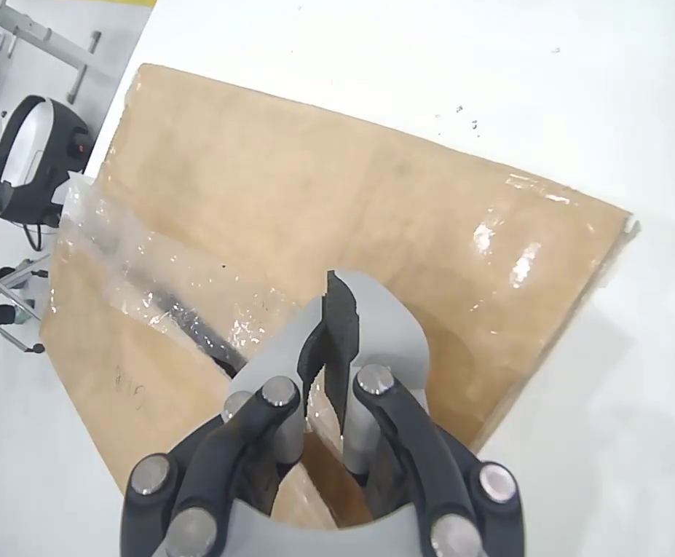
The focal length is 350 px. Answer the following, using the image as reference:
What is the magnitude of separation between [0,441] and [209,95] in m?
3.144

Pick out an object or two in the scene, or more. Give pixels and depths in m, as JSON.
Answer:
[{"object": "tape", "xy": [170, 271], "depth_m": 0.194}]

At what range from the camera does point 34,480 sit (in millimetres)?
1830

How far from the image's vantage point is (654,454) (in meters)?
0.194

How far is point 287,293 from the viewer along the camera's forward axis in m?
0.149

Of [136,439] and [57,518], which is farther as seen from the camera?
[57,518]

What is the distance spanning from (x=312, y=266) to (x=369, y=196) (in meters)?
0.036

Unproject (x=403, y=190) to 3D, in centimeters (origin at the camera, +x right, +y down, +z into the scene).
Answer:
(2.3, -3.1, 12.8)

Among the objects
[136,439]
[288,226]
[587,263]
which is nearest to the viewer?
[587,263]

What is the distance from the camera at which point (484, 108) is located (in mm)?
281

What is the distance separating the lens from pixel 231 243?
0.172 m

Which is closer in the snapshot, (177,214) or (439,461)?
(439,461)

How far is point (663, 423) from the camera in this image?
195 mm

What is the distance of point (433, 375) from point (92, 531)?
2.194 meters

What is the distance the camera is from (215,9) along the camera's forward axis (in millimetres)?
497

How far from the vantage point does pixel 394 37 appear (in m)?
0.335

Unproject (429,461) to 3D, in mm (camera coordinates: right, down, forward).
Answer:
(18, 36, 67)

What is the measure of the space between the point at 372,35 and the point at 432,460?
39.3 cm
